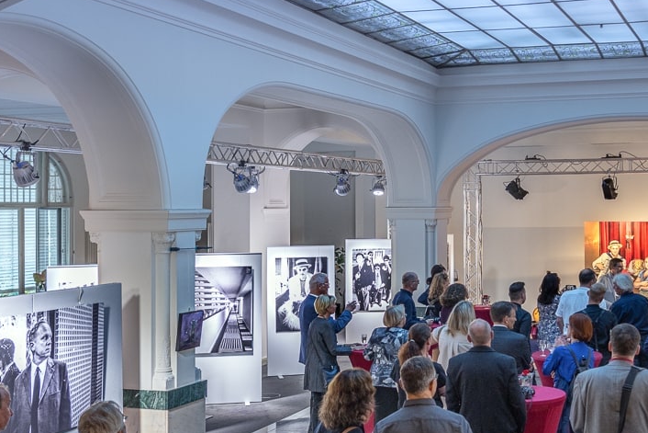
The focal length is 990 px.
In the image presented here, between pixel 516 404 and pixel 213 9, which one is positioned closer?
pixel 516 404

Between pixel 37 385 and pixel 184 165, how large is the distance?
7.33 feet

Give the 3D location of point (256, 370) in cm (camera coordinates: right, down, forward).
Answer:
(-79, 182, 1178)

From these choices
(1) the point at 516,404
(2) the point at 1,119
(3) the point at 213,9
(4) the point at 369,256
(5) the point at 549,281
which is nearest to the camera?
(1) the point at 516,404

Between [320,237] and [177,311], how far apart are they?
14186 mm

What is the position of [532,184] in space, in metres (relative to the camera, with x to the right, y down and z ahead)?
(4.00, -0.63, 18.80)

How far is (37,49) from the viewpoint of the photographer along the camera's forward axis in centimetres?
717

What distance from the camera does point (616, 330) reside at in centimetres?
484

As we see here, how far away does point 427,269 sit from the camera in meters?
12.9

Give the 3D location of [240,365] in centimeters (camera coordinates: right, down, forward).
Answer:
(-96, 175, 1175)

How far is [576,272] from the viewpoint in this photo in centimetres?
1871

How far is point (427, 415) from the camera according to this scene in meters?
4.06

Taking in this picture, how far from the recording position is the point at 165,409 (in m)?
7.50

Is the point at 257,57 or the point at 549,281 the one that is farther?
the point at 549,281

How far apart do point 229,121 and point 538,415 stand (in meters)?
9.32

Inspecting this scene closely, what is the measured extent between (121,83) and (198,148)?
3.26 ft

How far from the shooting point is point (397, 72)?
37.1 ft

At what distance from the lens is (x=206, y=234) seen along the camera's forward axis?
19.0 m

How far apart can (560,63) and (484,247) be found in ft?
25.6

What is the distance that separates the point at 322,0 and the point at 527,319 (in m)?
3.29

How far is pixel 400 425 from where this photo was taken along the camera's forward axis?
4.06 meters

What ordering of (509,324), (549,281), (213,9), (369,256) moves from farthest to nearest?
1. (369,256)
2. (549,281)
3. (213,9)
4. (509,324)

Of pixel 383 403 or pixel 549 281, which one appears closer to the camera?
pixel 383 403
